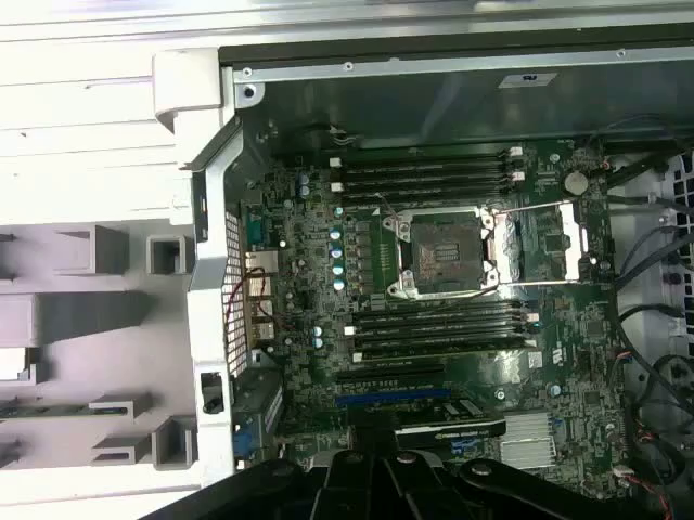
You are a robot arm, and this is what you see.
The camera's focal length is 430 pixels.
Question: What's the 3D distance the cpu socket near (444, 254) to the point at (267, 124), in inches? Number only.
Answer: 6.9

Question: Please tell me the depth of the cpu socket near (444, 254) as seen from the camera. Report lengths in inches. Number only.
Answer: 14.1

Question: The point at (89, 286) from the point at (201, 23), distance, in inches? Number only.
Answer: 10.0

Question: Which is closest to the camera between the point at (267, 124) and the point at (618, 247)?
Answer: point at (267, 124)

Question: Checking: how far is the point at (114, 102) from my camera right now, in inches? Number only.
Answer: 14.9

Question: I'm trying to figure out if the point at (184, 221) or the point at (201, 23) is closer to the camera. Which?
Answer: point at (184, 221)

